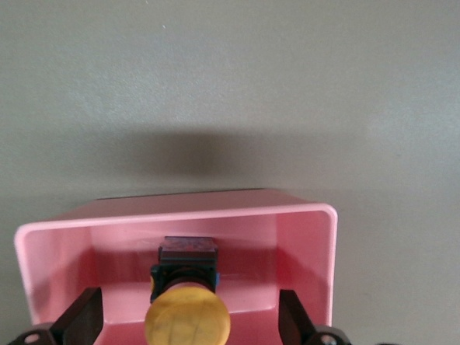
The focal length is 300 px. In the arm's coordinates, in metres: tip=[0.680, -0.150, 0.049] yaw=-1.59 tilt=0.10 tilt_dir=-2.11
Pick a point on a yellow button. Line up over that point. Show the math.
Yellow button: at (188, 318)
Where the gripper would land: (193, 297)
Offset right in the picture ≈ -0.003 m
Offset up in the picture ≈ 0.009 m (measured in the arm's xy plane; from this camera angle, the point appears below the landing spot)
Picture right, in the arm's axes = (cos(yaw), sin(yaw)) = (cos(-1.59), sin(-1.59)) = (-0.019, -1.000)
Picture up, in the arm's axes = (-sin(yaw), cos(yaw)) = (1.000, -0.019)
Move = offset right × picture right + offset up × picture up = -0.003 × (-0.019, -1.000) + 0.009 × (1.000, -0.019) = (0.009, 0.003) m
Target = tip + move = (0.680, -0.150) + (0.009, 0.003) = (0.689, -0.147) m
Length of the move = √(0.009² + 0.003²) = 0.009 m
Lined up to begin with (within 0.02 m)? 0.009 < 0.02, so yes
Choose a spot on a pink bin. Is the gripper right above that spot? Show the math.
Pink bin: at (274, 237)
Where the gripper would land: (193, 297)
Offset right in the picture ≈ 0.060 m
Offset up in the picture ≈ 0.015 m
Picture right, in the arm's axes = (cos(yaw), sin(yaw)) = (cos(-1.59), sin(-1.59)) = (-0.019, -1.000)
Picture up, in the arm's axes = (-sin(yaw), cos(yaw)) = (1.000, -0.019)
Move = offset right × picture right + offset up × picture up = 0.060 × (-0.019, -1.000) + 0.015 × (1.000, -0.019) = (0.014, -0.060) m
Target = tip + move = (0.680, -0.150) + (0.014, -0.060) = (0.694, -0.210) m
Length of the move = √(0.014² + (-0.060)²) = 0.062 m
Lined up (within 0.02 m)? 0.062 ≥ 0.02, so no
